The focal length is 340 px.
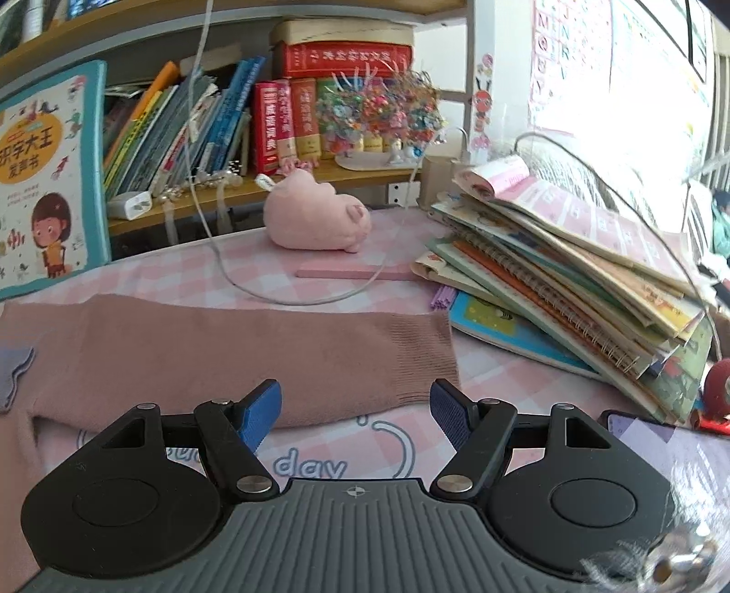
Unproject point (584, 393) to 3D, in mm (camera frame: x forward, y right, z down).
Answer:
(194, 163, 63)

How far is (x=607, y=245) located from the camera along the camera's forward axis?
0.704ft

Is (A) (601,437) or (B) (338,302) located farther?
(B) (338,302)

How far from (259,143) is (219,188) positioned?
0.325 feet

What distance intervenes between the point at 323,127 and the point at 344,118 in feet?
0.331

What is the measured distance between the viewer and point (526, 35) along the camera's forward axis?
0.643 m

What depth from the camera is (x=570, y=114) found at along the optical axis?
822mm

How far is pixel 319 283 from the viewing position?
0.998 ft

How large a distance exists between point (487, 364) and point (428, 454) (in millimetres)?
85

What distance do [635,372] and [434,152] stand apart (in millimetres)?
437

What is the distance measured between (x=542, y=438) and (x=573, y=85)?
4.030 ft

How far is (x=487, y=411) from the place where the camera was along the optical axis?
0.288 ft

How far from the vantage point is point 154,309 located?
0.835 ft

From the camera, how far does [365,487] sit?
0.055m

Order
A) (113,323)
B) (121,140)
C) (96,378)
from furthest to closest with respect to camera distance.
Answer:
(121,140) → (113,323) → (96,378)

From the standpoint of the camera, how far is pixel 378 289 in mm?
299

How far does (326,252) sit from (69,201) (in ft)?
1.085

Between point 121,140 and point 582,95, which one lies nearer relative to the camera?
point 121,140

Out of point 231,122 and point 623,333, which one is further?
point 231,122

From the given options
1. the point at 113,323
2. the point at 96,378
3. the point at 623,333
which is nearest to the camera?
the point at 623,333

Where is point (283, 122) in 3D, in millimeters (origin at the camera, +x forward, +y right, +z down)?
(454, -104, -273)

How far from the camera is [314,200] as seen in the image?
12.63 inches

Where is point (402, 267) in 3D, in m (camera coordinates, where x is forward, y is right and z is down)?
(0.330, 0.048, -0.036)
